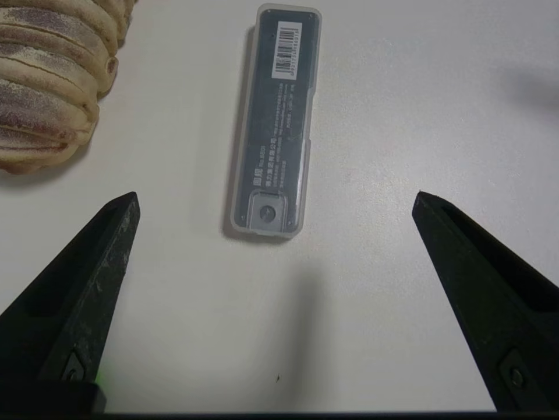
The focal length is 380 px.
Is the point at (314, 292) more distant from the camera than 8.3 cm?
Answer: yes
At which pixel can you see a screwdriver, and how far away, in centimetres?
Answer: not in the image
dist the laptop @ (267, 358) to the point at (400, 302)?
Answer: not in view
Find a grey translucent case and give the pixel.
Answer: (275, 122)
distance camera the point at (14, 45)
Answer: 16.0 cm
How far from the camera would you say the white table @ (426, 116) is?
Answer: 21.2 cm
